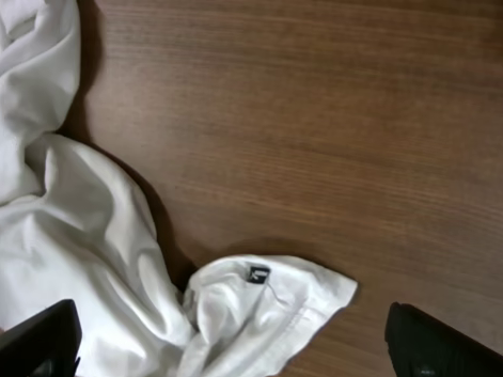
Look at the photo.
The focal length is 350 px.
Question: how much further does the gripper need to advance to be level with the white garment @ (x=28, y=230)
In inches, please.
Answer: 6.1 inches

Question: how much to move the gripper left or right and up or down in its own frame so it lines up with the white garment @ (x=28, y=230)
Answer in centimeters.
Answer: left 16.3 centimeters; down 6.5 centimeters

